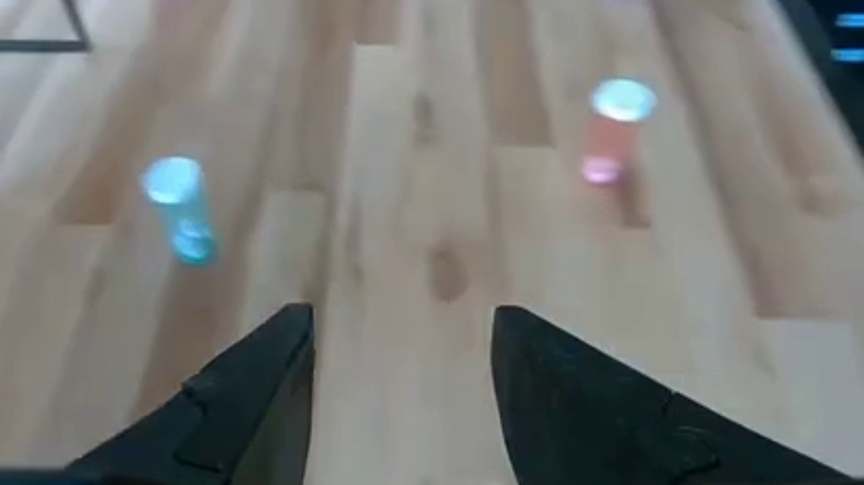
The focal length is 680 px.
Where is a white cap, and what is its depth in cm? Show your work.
Position in the image: (622, 99)
Edge pixels: (593, 101), (655, 101)
Size in the image = 655 - 593 = 62 px
Actual size ≈ 3.2 cm
Distance from the camera = focal length × actual size / size in the image = 680 × 3.2 / 62 = 35.1 cm
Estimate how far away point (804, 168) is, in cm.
40.4
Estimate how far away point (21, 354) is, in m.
0.35
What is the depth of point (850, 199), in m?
0.39
